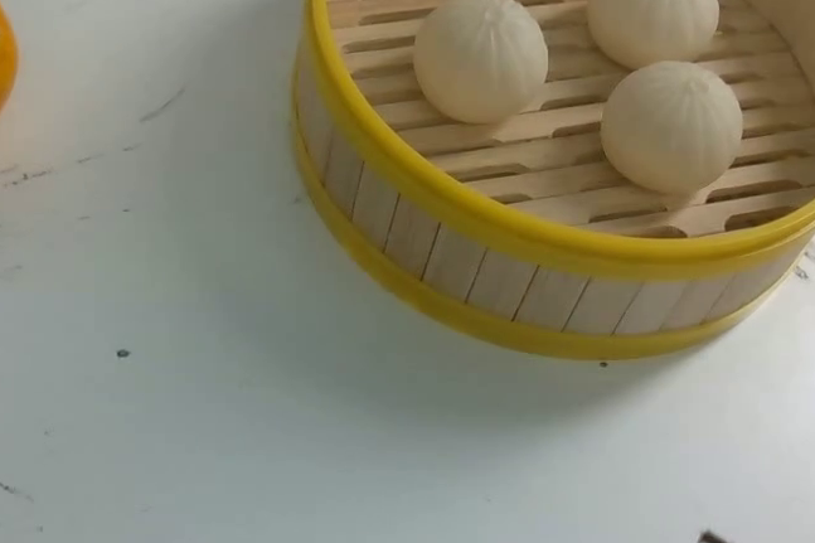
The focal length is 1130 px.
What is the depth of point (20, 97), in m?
0.451
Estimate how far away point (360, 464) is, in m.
0.387
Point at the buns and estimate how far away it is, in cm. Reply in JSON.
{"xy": [479, 57], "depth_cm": 40.5}
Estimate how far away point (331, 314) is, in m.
0.419
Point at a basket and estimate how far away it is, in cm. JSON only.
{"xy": [575, 253], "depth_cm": 36.3}
